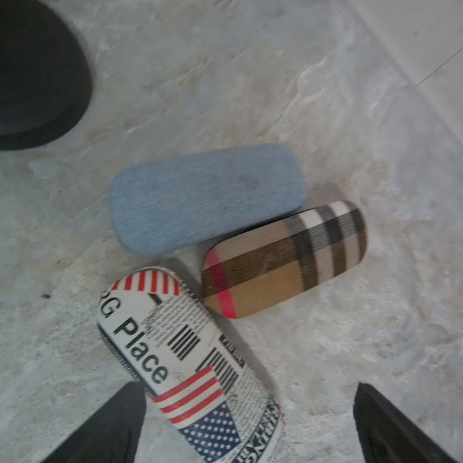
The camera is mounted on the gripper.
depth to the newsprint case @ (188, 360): 17 cm
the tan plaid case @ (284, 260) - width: 6 cm
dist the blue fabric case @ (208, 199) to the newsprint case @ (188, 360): 10 cm
